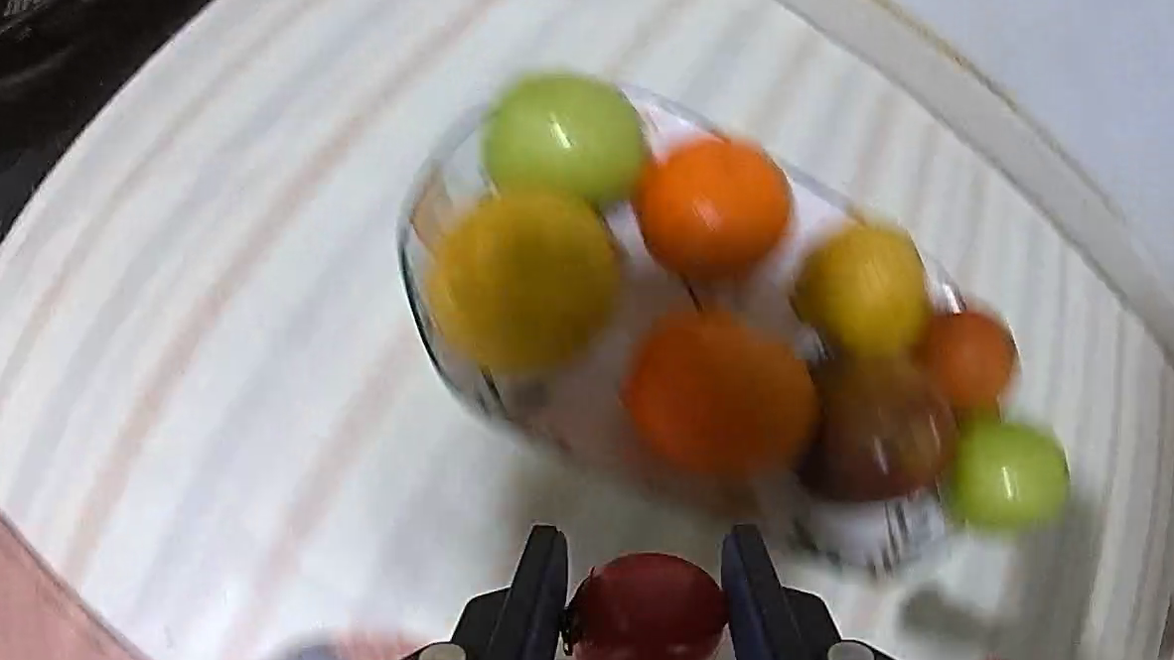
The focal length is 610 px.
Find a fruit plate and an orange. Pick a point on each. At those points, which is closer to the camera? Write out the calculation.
Fruit plate: at (572, 409), depth ≈ 22.3 cm
Orange: at (721, 400), depth ≈ 19.1 cm
Comparison: 19.1 < 22.3
Closer: orange
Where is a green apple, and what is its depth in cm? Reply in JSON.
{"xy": [561, 131], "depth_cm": 20.0}
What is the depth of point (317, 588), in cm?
19.4
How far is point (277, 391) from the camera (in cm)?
20.6
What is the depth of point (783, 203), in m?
0.233
